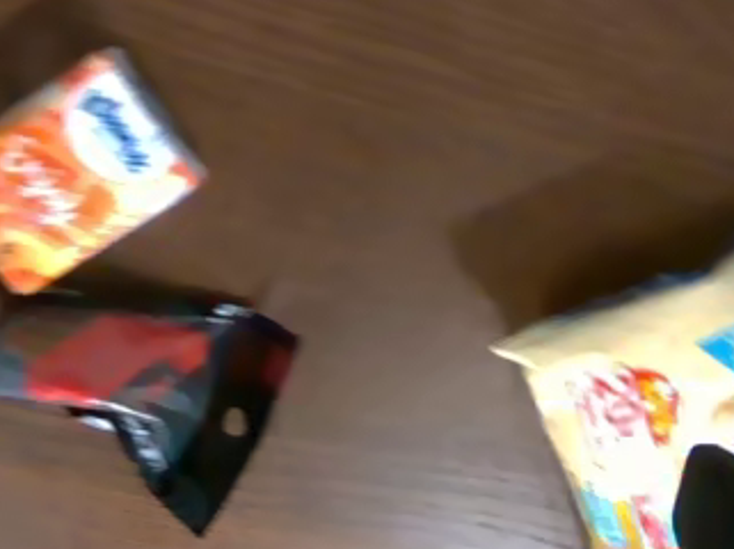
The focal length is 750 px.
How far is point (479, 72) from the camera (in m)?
0.266
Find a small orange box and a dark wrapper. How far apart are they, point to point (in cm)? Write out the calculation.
Small orange box: at (60, 170), depth ≈ 23.9 cm
Dark wrapper: at (122, 376), depth ≈ 25.5 cm
Gap in the image plane ≈ 7.1 cm
Depth gap = 25.5 − 23.9 = 1.6 cm
Straight-line distance = √(gap in the image plane² + depth gap²) = √(7.1² + 1.6²) = 7.3 cm
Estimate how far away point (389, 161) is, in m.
0.273
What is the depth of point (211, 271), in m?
0.281
